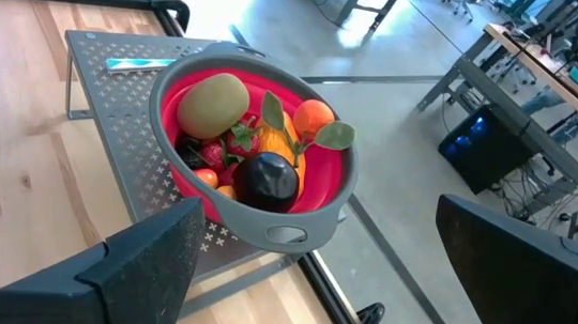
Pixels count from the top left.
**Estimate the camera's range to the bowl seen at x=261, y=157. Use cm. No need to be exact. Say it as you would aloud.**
thirty centimetres

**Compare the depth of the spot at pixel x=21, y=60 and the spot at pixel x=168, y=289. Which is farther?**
the spot at pixel x=21, y=60

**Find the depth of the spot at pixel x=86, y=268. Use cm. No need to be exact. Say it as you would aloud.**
six centimetres

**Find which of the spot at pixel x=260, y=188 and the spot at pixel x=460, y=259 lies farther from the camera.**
the spot at pixel x=260, y=188

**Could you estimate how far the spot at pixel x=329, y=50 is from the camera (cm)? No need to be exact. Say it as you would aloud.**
two hundred ninety-five centimetres

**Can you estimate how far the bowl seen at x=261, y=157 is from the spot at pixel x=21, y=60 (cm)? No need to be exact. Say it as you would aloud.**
forty-four centimetres

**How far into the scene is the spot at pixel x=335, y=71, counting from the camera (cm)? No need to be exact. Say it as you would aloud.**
two hundred seventy-six centimetres

